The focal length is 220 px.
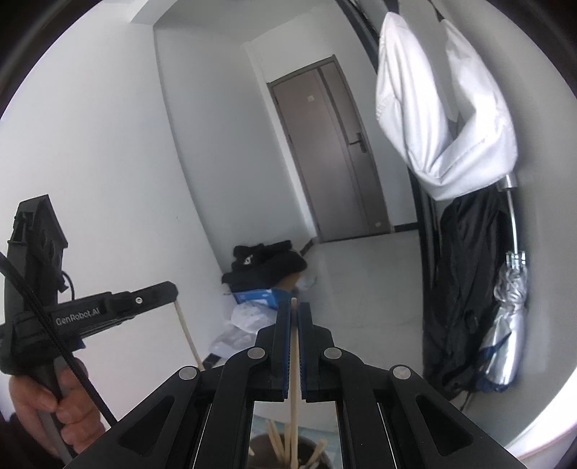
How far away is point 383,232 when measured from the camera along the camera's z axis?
2273 millimetres

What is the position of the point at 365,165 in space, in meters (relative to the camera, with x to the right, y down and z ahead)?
(0.709, -0.860, 2.049)

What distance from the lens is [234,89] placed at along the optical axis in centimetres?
163.2

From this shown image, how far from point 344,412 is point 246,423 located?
3.0 cm

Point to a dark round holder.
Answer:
(263, 447)

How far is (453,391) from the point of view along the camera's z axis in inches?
10.56

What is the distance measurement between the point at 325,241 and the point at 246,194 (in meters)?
1.226

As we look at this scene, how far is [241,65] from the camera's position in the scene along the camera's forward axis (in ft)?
5.675

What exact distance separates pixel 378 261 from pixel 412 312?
74.9 cm

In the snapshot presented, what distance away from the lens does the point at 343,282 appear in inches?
64.09

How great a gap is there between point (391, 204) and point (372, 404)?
2330mm

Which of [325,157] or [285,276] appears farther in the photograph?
[325,157]

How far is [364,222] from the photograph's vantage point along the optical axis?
2.328 meters

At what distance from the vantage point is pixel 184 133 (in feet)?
3.851

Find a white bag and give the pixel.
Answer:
[414, 108]

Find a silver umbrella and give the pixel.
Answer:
(505, 332)

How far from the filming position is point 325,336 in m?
0.094

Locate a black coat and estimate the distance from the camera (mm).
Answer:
[465, 281], 244 mm

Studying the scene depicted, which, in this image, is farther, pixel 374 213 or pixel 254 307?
pixel 374 213

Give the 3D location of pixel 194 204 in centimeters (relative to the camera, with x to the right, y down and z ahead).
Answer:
(-61.1, -28.0, 123.4)
